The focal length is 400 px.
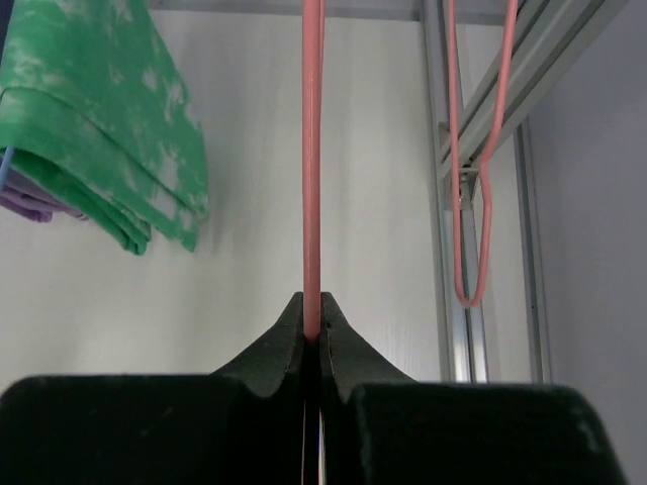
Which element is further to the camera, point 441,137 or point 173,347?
point 441,137

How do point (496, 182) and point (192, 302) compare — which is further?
point (496, 182)

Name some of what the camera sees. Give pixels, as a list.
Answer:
- hanger [312, 152]

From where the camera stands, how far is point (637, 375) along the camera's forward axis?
14.71 inches

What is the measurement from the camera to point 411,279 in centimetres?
50.2

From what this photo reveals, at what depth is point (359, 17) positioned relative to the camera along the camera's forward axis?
605 millimetres

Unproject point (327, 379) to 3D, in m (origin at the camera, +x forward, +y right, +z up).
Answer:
(0.074, 0.001, -0.025)

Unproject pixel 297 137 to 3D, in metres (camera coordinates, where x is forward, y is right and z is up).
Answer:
(0.550, -0.036, 0.150)

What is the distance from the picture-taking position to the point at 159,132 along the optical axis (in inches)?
14.86

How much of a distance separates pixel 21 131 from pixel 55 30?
76 mm

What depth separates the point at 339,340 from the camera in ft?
0.317

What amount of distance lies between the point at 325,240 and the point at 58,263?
1.136ft

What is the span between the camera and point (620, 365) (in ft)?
1.289

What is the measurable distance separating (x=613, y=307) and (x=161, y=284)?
1.684ft

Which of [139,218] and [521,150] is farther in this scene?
[521,150]

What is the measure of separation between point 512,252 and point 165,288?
44.5 cm

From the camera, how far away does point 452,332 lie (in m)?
0.466

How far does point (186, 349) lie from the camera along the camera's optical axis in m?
0.481
